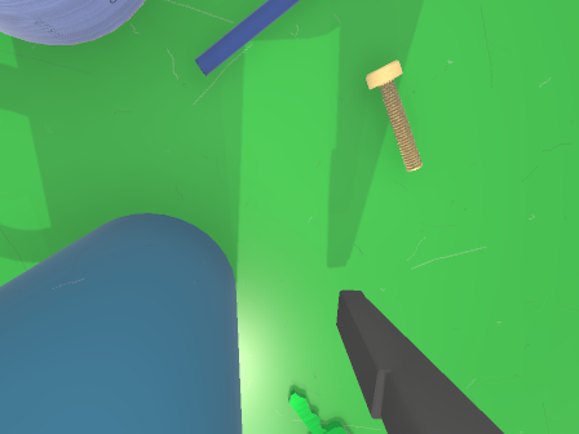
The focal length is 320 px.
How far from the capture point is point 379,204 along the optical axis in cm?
13.4

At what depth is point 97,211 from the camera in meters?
0.113

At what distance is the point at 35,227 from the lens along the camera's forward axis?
0.110m

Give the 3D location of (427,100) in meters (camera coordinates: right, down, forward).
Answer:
(0.050, -0.043, 0.128)

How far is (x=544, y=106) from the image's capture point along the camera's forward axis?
138 millimetres

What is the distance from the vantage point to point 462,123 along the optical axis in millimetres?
133

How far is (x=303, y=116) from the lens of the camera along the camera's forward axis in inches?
4.75

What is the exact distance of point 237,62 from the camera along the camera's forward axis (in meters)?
0.113

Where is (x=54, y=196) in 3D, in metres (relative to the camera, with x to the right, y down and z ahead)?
(-0.086, -0.007, 0.109)

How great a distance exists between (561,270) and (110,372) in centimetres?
18.8

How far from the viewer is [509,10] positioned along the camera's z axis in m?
0.128
